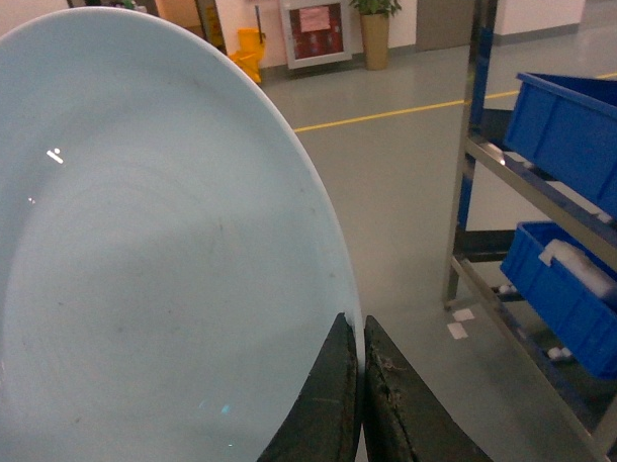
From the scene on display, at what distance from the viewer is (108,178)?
136 mm

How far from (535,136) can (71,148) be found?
39.14 inches

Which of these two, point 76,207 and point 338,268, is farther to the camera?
point 76,207

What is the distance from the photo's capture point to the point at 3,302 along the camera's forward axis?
14.9 cm

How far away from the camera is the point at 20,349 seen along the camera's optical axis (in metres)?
0.15

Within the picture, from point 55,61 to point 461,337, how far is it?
1455 mm

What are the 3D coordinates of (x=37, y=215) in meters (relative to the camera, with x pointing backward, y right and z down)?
(-0.147, -0.097, -0.005)

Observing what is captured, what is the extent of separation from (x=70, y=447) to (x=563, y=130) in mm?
967

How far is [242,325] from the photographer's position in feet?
0.38

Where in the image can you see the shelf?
(473,136)

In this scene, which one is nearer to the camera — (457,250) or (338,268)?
(338,268)

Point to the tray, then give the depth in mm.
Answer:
(158, 257), 127 mm

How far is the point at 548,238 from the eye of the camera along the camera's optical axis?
1.19 m

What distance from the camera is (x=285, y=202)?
0.10m

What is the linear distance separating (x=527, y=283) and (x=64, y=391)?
3.969 feet

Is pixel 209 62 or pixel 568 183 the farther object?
pixel 568 183

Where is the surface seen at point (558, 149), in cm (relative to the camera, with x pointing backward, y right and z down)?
(-84.7, 53.1, -17.4)

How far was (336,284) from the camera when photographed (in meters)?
0.10

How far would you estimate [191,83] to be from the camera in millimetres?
111
